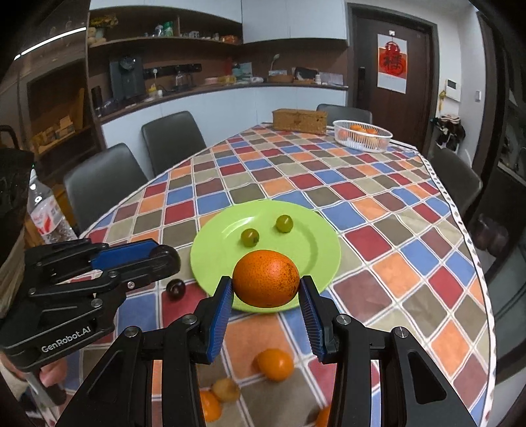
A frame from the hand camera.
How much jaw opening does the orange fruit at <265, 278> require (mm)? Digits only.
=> 38
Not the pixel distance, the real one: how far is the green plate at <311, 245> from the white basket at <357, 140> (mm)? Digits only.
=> 612
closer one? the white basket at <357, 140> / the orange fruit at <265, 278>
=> orange fruit
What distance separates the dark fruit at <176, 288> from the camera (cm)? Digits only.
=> 23.6
